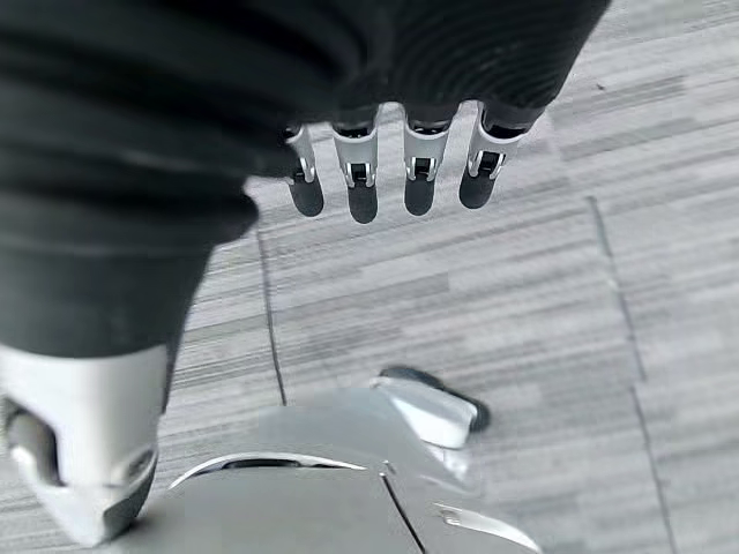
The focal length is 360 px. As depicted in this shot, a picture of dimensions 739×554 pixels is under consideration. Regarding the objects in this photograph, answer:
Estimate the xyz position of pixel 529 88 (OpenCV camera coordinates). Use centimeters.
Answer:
(3.8, -4.4, 7.8)

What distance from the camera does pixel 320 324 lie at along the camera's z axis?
62.8 cm

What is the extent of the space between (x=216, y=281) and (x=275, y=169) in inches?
25.20

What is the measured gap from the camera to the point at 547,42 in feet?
0.211

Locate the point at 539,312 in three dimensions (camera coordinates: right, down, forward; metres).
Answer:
(0.299, 0.029, 0.581)

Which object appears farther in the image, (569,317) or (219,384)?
(219,384)

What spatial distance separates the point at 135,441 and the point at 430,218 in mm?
594

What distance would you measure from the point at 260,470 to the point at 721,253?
0.739m

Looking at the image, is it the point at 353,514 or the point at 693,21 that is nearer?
the point at 353,514

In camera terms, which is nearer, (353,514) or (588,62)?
(353,514)

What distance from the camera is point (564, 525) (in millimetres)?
549

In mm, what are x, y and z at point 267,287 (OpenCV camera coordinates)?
(-151, -11, 648)

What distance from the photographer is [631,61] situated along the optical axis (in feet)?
1.973

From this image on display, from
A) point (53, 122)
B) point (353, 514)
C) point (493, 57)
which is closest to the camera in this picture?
point (53, 122)

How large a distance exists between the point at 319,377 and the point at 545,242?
433 millimetres

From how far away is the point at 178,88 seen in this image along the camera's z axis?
1.83 inches

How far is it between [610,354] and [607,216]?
21.9 cm

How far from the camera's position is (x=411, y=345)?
1.978 feet

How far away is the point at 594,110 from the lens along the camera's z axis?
601 millimetres

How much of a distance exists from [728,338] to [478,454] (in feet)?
1.358

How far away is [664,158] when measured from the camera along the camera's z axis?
1.901ft

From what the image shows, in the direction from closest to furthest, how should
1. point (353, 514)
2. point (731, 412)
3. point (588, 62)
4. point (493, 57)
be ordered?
point (493, 57), point (353, 514), point (731, 412), point (588, 62)

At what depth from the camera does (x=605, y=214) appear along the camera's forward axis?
22.92 inches
